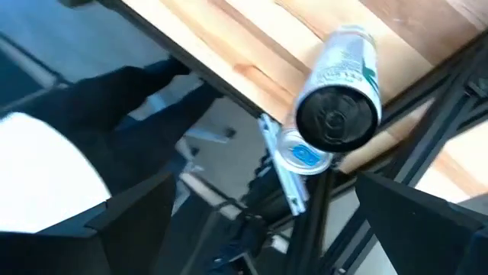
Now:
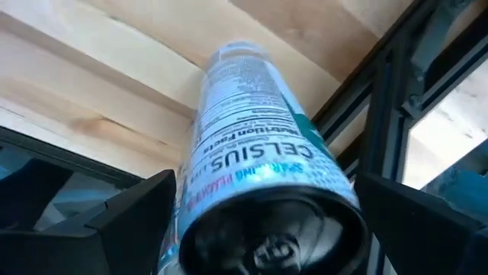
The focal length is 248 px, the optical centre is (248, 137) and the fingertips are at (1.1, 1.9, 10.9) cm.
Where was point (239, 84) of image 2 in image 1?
[342, 49]
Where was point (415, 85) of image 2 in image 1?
[485, 73]
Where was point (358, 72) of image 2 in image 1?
[450, 58]
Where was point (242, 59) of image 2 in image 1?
[350, 37]
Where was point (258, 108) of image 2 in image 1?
[345, 60]
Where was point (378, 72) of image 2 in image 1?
[462, 61]
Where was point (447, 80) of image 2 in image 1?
out of view
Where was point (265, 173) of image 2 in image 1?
[337, 80]
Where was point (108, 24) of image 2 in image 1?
[273, 6]
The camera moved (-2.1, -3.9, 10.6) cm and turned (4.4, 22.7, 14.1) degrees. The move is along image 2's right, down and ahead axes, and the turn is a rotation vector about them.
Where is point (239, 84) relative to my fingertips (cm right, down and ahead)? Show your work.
Same point in image 1: (342, 49)
Lens distortion: small
Corrected for the turn = (342, 49) rotated by (-4.4, -22.7, -14.1) degrees = (220, 67)
Disparity in x = 220 - 239 = -19 px
Pixels from centre = 220 - 248 = -28 px
Depth = (focal length × move right - pixels from centre × move ahead) / disparity = (248 × (-2.1) - (-28) × 10.6) / (-19) = (-520.8 - (-296.8)) / (-19) = -224 / (-19) = 11.8 cm
Right of the camera = (x - centre x) × depth / focal length = (239 - 248) × 11.8 / 248 = -0.4 cm
Down from the camera = (y - centre y) × depth / focal length = (84 - 137) × 11.8 / 248 = -2.5 cm
From the fingertips = (right, down, depth) - fingertips = (-0.4, -2.5, 11.8) - (1.1, 1.9, 10.9) = (-1.5, -4.4, 0.9) cm
Between the fingers? no
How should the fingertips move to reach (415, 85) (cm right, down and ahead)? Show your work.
Same point in image 1: (485, 73)
Lens distortion: small
Corrected for the turn = (485, 73) rotated by (-4.4, -22.7, -14.1) degrees = (327, 72)
Disparity in x = 327 - 415 = -88 px
Pixels from centre = 327 - 248 = 79 px
Depth = (focal length × move right - pixels from centre × move ahead) / disparity = (248 × (-2.1) - 79 × 10.6) / (-88) = (-520.8 - 837.4) / (-88) = -1358.2 / (-88) = 15.4 cm
Right of the camera = (x - centre x) × depth / focal length = (415 - 248) × 15.4 / 248 = 10.4 cm
Down from the camera = (y - centre y) × depth / focal length = (85 - 137) × 15.4 / 248 = -3.2 cm
From the fingertips = (right, down, depth) - fingertips = (10.4, -3.2, 15.4) - (1.1, 1.9, 10.9) = (9.3, -5.1, 4.5) cm
Between the fingers? no
